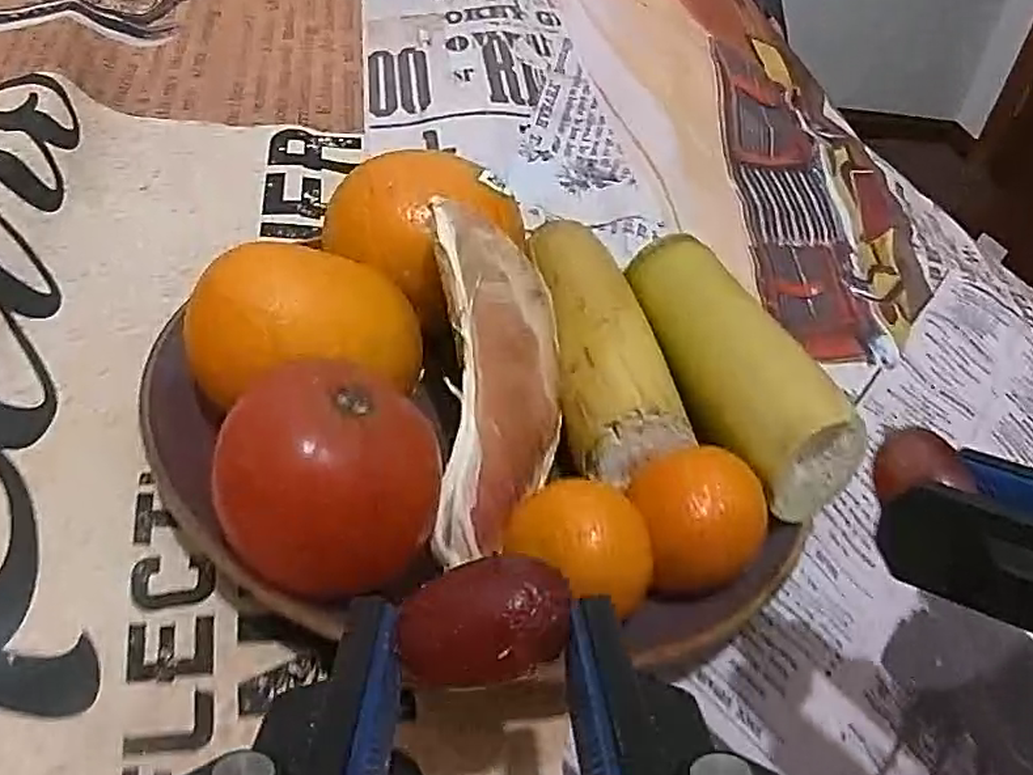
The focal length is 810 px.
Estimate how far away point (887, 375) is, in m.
0.288
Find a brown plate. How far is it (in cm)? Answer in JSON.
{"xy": [670, 632], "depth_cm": 17.4}
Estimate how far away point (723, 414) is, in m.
0.212
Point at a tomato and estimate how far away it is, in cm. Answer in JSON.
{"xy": [329, 466], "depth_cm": 15.1}
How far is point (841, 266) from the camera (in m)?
0.339
